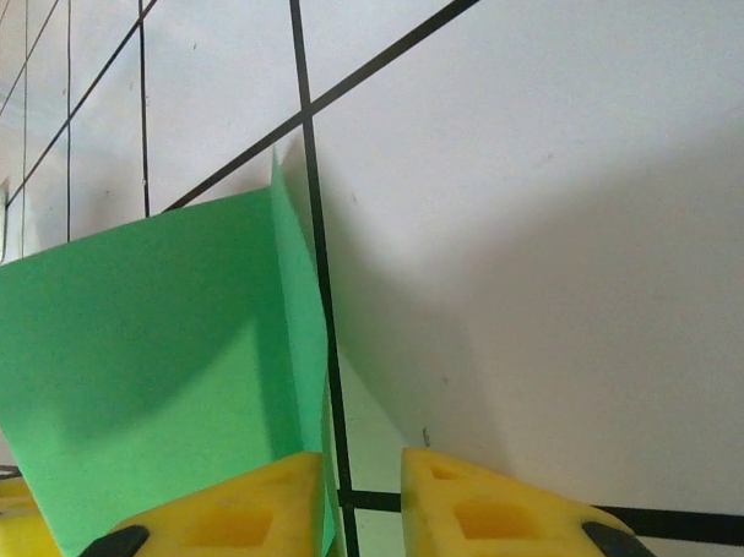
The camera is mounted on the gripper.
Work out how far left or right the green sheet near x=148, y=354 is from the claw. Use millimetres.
left 54 millimetres

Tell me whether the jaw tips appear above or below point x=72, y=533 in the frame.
above

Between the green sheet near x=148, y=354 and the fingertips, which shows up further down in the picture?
the fingertips

